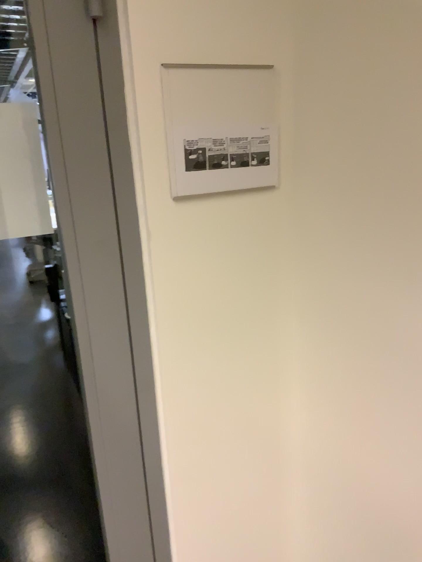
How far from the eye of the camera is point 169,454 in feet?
3.11

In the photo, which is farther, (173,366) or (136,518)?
(136,518)

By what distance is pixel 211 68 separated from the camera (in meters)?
0.80

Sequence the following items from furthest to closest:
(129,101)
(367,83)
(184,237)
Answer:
(184,237) > (129,101) > (367,83)

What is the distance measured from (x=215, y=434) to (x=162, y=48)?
74 cm

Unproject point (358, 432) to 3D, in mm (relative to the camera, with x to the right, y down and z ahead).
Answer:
(271, 289, 862)

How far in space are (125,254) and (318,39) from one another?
0.49 meters

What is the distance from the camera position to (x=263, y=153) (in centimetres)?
88

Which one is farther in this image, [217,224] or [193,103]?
[217,224]

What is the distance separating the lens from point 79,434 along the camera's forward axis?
2631mm

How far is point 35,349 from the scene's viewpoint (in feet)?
12.5

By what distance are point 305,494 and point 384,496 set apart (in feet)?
0.93

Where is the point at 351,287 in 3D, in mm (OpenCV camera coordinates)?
(245, 22, 814)

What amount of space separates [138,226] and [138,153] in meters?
0.12

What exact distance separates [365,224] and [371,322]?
0.54ft

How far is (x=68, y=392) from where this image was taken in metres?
3.12

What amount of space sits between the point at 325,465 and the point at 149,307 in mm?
499

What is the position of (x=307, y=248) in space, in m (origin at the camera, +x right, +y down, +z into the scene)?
(0.19, -0.05, 0.91)

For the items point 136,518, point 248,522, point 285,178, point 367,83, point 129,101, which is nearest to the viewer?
point 367,83

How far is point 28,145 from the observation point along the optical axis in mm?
772

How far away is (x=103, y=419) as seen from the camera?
887 mm

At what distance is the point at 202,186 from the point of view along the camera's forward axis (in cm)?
84

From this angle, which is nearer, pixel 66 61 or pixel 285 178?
pixel 66 61
